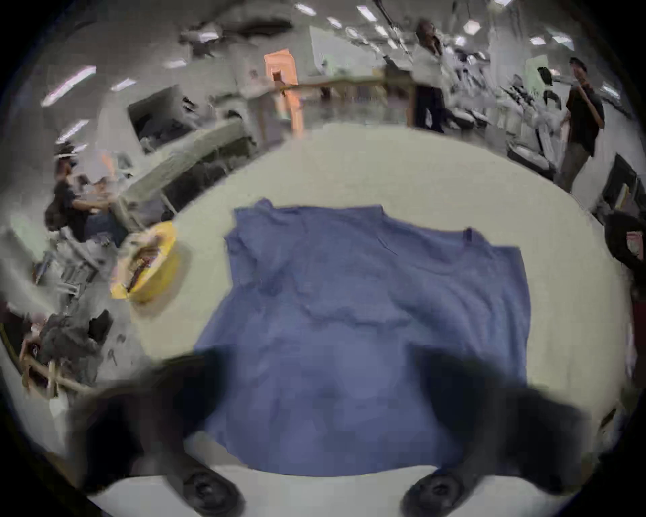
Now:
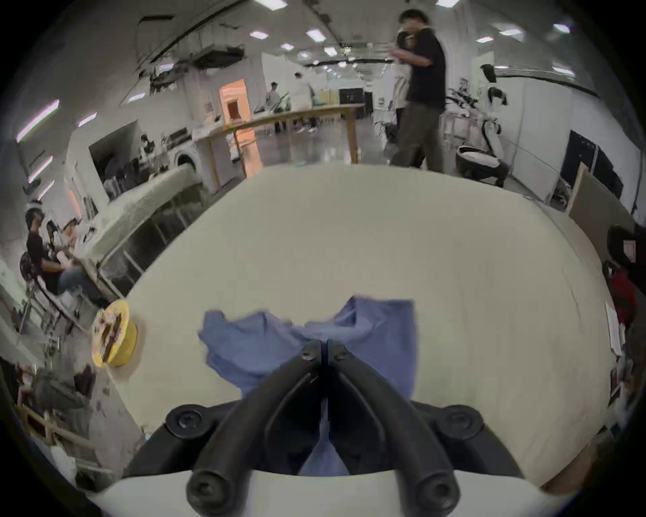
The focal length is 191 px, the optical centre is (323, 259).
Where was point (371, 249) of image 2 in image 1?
[471, 202]
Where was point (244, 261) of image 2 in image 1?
[333, 192]
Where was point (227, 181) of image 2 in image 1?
[272, 141]
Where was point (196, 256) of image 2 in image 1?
[265, 186]
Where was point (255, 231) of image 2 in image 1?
[338, 168]
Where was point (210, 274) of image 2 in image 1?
[288, 202]
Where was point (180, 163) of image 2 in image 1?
[229, 117]
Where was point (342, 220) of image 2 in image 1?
[434, 173]
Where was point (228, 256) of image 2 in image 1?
[310, 187]
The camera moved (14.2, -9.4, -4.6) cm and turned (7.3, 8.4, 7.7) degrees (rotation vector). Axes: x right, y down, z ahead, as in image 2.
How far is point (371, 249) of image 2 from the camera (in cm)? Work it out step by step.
In image 1: (471, 202)
Lens distortion: too large to triangulate
Estimated depth ≈ 42.6 cm
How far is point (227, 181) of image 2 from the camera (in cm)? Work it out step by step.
In image 1: (272, 141)
Lens distortion: too large to triangulate
Estimated depth ≈ 224.3 cm
